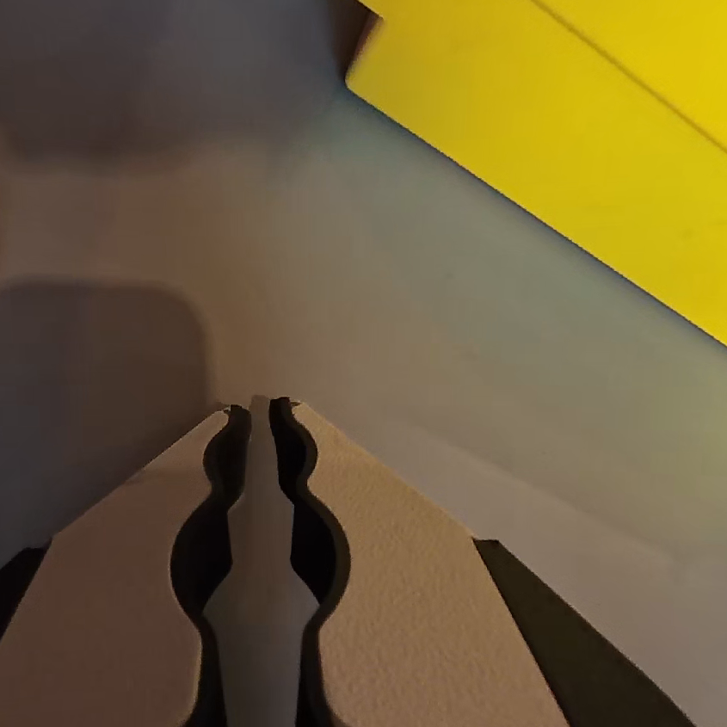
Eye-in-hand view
**The yellow bin near 696,97 and the surface at 356,21: distance? Tell me briefly.**
~92 mm

**How far back from the lens is the grey tabletop near 428,347? Tell me briefly.**
Roughly 188 mm.

**Okay, the surface at 183,524 versus the yellow bin near 696,97: which one's closer to the camera? Tell me briefly.**
The surface at 183,524.

**I'd like the distance from the camera to the surface at 356,21. Answer in a sentence.**
It's 212 mm away.

